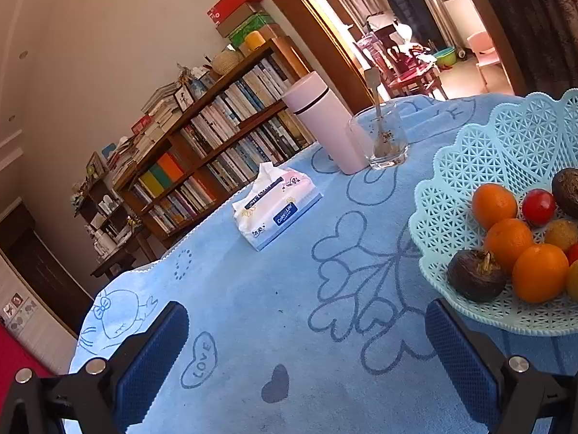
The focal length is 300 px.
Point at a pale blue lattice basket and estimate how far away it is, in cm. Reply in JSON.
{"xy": [527, 139], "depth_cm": 21.2}
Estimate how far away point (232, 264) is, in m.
0.44
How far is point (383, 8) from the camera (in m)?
3.83
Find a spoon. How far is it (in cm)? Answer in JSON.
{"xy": [380, 137], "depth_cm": 37.3}
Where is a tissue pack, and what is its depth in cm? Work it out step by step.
Pixel: (276, 207)
Edges: (237, 227), (300, 172)
Span in pixels = sqrt((300 - 237)^2 + (227 - 172)^2) = 84 px
Real span ≈ 12.4 cm
Depth = focal length * real span / span in pixels = 300 * 12.4 / 84 = 44.3 cm
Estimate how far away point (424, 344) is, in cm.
18.0
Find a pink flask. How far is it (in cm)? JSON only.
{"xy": [324, 125], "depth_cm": 40.5}
